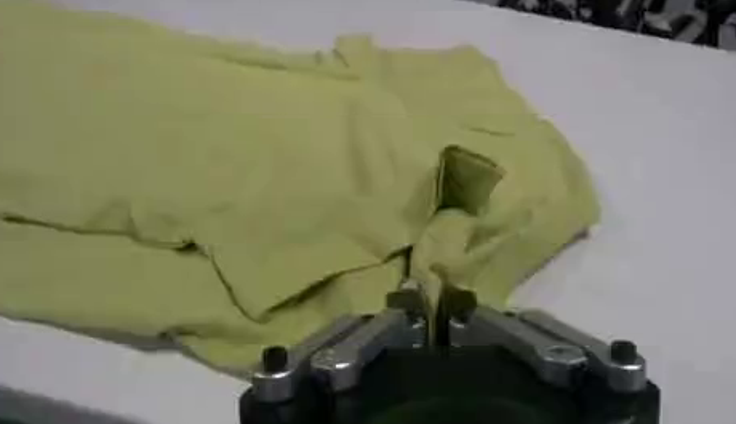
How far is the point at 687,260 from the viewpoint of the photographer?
290 millimetres

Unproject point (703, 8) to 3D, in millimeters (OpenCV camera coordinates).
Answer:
(795, -481, 1161)

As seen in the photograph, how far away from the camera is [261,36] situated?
49.3 cm

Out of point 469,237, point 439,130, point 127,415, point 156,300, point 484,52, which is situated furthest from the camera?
point 484,52

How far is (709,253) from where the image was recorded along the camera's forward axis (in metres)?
0.29

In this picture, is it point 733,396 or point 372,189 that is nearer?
point 733,396

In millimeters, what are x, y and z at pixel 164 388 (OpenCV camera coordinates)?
(-77, 67, 212)

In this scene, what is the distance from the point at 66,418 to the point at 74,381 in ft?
0.05

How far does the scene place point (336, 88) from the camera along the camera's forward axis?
0.42 m

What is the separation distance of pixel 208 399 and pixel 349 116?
227mm

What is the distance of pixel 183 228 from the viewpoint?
0.28m

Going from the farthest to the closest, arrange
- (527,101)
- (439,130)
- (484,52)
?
1. (484,52)
2. (527,101)
3. (439,130)

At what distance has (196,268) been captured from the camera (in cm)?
26.3

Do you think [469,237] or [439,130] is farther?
[439,130]

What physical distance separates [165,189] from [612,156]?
30.0cm

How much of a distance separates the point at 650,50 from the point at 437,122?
34.6cm

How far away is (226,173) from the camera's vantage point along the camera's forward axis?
32.0cm

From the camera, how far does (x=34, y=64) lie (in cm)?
40.8

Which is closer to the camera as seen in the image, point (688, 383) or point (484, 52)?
point (688, 383)

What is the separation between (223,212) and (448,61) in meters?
0.27

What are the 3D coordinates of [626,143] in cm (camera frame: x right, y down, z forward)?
(20.0, -5.3, 39.1)

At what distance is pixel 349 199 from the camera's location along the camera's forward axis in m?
0.30

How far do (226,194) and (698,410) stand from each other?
10.03 inches
